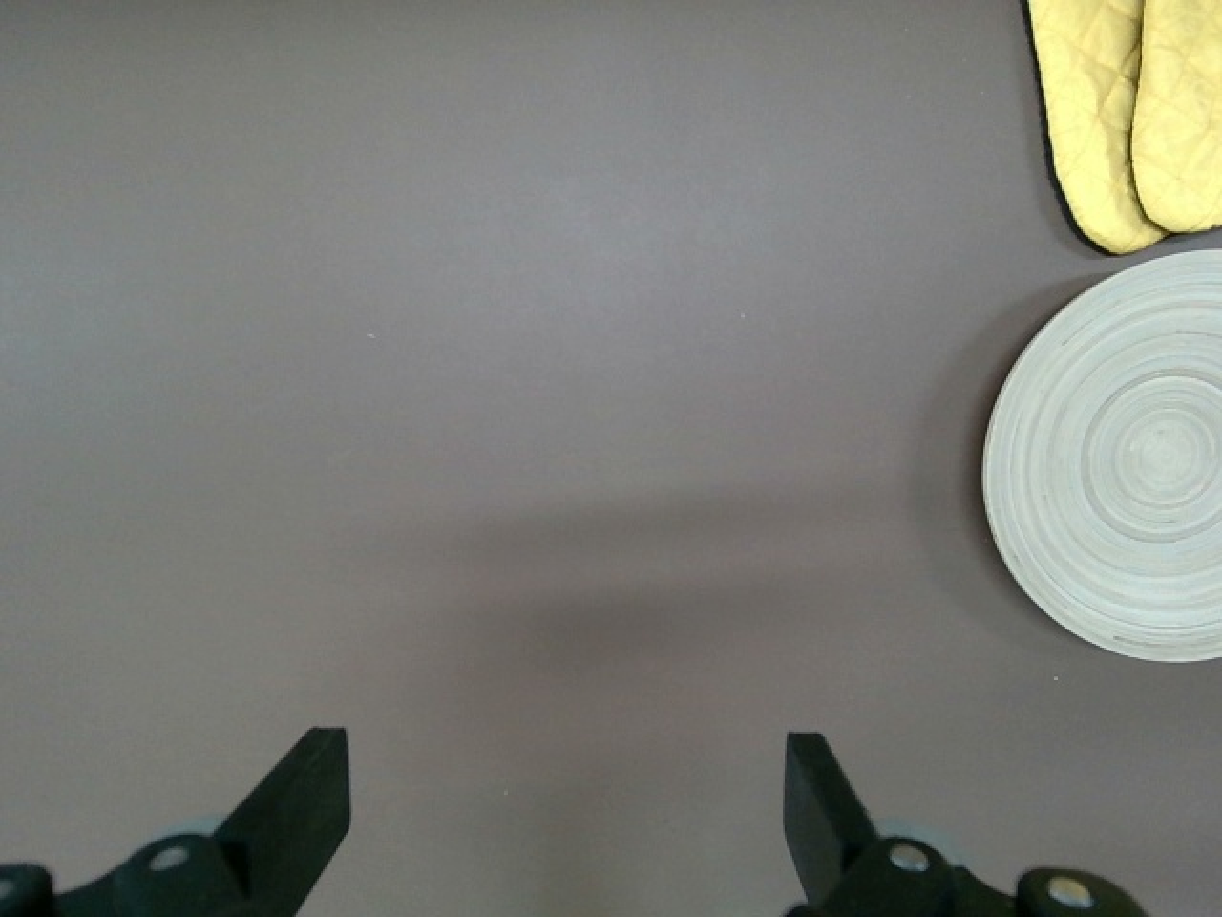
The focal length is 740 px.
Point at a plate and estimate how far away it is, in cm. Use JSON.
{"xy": [1104, 425], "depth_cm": 54.2}
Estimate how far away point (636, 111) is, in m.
0.532
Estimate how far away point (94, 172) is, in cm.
54.6
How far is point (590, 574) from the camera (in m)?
0.581
